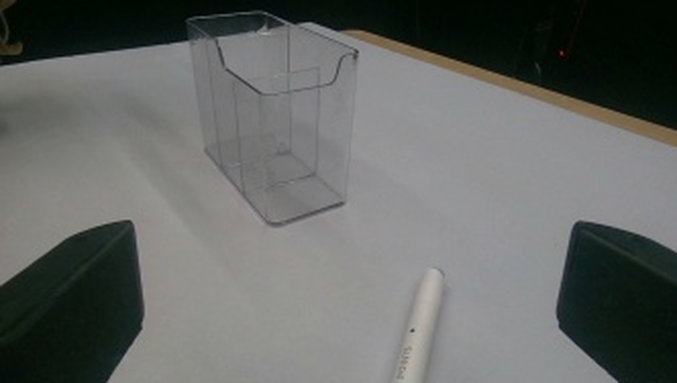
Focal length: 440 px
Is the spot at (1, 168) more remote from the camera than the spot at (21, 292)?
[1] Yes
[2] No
1
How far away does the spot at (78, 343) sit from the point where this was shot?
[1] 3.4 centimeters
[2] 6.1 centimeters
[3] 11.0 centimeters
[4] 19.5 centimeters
2
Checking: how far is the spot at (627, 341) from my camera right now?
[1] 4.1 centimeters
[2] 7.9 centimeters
2
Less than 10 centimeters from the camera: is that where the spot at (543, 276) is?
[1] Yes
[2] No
2
